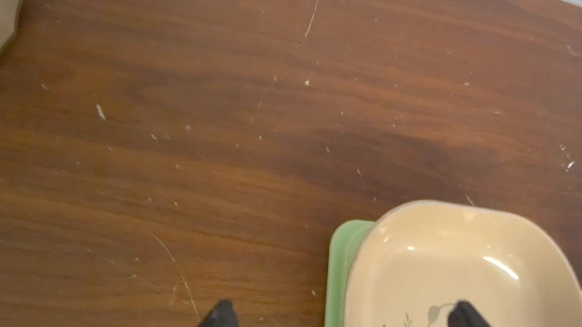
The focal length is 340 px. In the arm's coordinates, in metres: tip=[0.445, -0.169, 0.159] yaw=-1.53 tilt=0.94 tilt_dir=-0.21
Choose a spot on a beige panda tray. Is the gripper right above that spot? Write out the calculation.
Beige panda tray: pixel (438, 254)
Going straight down, the gripper lands at: (268, 295)
Offset right in the image ≈ 0.098 m
Offset up in the image ≈ 0.021 m
Image right, in the arm's axes = (cos(yaw), sin(yaw)) = (cos(-1.53), sin(-1.53)) = (0.041, -0.999)
Image up, in the arm's axes = (-sin(yaw), cos(yaw)) = (0.999, 0.041)
Move = offset right × image right + offset up × image up = 0.098 × (0.041, -0.999) + 0.021 × (0.999, 0.041) = (0.025, -0.097) m
Goal = tip + move = (0.445, -0.169) + (0.025, -0.097) = (0.470, -0.266) m
Length of the move = √(0.025² + (-0.097)²) = 0.100 m
Lined up (within 0.02 m)? 0.100 ≥ 0.02, so no
